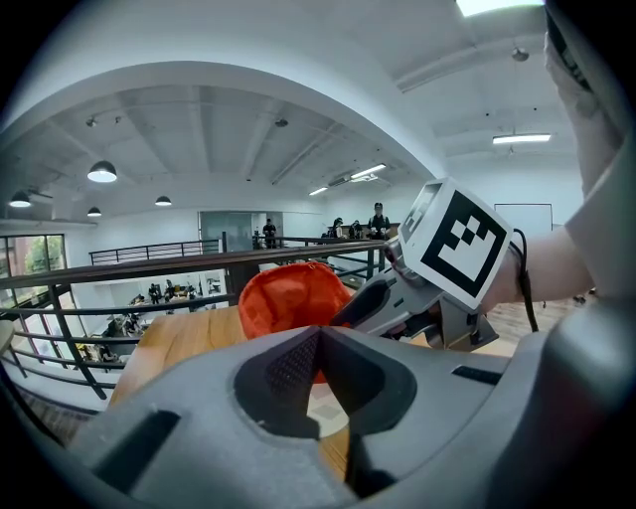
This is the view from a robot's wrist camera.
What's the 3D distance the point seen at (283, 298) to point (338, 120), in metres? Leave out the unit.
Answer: 1.63
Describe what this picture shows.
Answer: A wide-angle view from a gray gripper shows a crumpled orange item on a wooden table, a second device with a black-and-white marker on it, and a large white-walled room with railings and people in the background.
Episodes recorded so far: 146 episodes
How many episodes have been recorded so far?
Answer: So far, 146 episodes have been recorded.
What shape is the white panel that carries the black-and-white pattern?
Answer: Roughly square.
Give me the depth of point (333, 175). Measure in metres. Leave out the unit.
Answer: 5.59
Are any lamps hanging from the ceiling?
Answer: Yes, several.
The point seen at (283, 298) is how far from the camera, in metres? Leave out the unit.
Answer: 0.26
